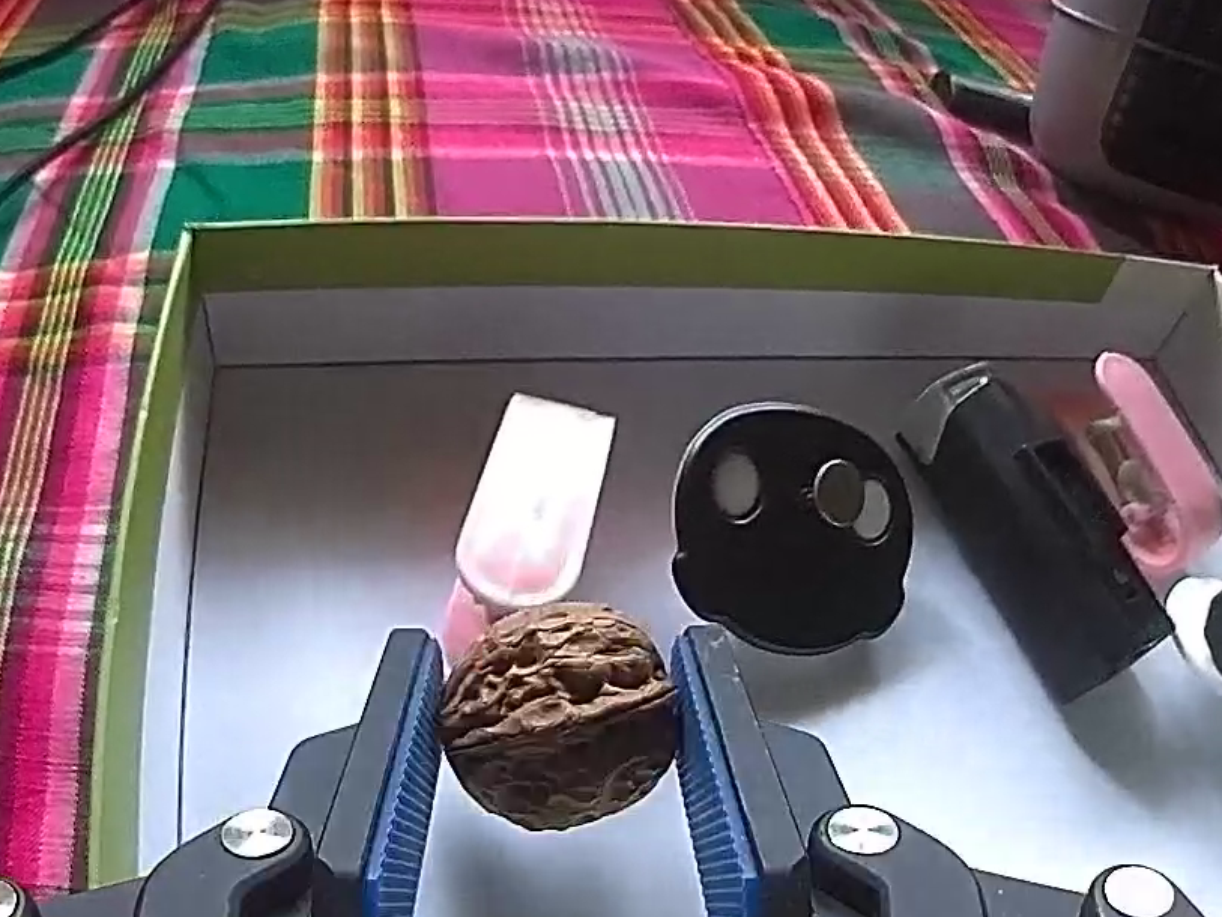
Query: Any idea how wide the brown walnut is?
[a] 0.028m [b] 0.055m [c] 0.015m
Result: a
